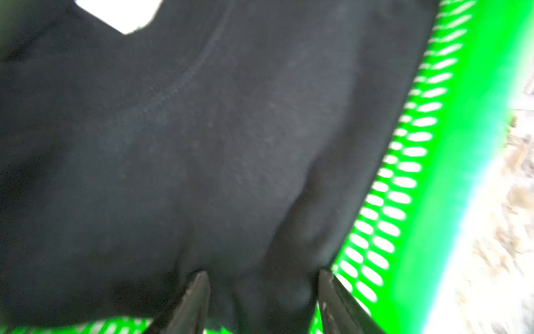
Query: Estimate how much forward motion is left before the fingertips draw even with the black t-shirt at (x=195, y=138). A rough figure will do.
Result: 3 cm
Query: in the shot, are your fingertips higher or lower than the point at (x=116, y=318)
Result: Higher
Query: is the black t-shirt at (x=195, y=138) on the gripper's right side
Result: No
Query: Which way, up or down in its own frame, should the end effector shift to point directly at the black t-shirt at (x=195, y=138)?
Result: Up
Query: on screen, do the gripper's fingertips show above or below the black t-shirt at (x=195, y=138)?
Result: Below
